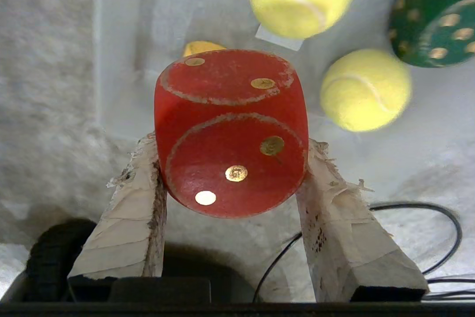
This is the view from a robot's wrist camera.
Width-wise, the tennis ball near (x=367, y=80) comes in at 6.2 centimetres.
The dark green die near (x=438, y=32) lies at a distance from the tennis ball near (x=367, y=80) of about 4.7 centimetres.
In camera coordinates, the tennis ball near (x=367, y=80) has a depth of 20.7 centimetres.
